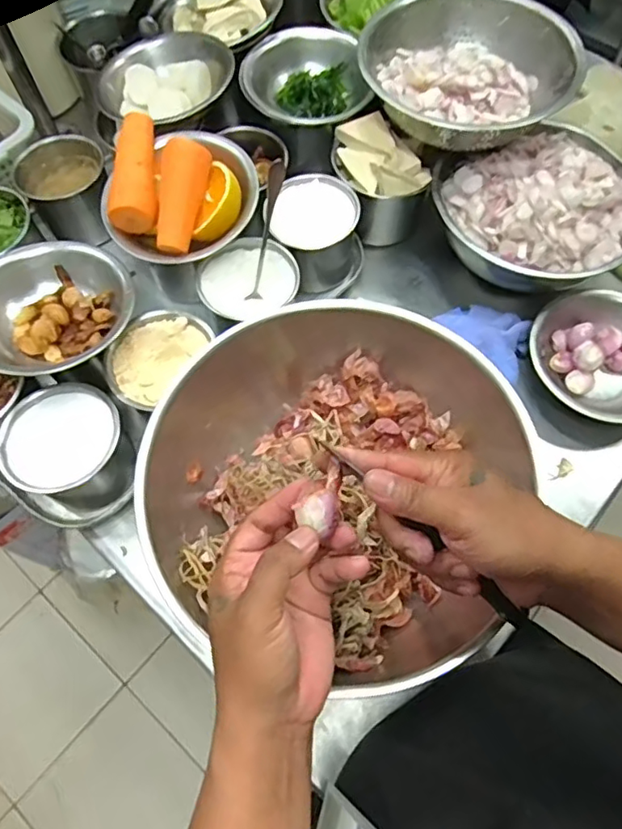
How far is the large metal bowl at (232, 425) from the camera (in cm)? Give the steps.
Edge pixels: (135, 486), (537, 486)
Actual size: about 36.0 cm
Size in the image = 537 - 135 = 402 px
Focal length: about 560 px
Distance from the camera = focal length * actual size / size in the image = 560 * 36.0 / 402 = 50.1 cm
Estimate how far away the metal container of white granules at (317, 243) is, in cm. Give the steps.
Edge pixels: (316, 173), (316, 297)
Actual size: about 13.4 cm
Size in the image = 297 - 173 = 124 px
Distance from the camera = focal length * actual size / size in the image = 560 * 13.4 / 124 = 60.5 cm
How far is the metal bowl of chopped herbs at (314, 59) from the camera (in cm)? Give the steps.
Edge pixels: (241, 91), (372, 92)
Actual size: about 14.8 cm
Size in the image = sqrt((372 - 241)^2 + (92 - 91)^2) = 131 px
Distance from the camera = focal length * actual size / size in the image = 560 * 14.8 / 131 = 63.3 cm
